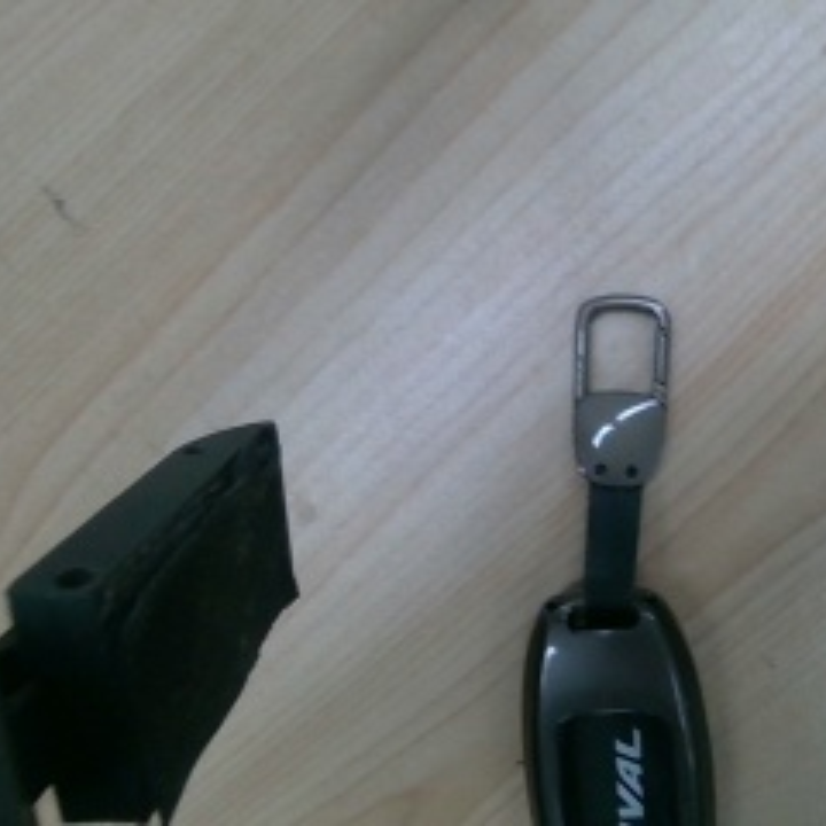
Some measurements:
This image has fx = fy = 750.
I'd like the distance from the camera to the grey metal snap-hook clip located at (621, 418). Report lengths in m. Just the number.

0.167

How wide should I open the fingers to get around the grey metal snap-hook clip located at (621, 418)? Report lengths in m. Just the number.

0.020

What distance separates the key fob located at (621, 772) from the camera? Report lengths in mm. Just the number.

162

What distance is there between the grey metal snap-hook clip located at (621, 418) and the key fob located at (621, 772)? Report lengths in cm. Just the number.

7.7

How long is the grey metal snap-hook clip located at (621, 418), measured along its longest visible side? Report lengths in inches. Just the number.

1.7

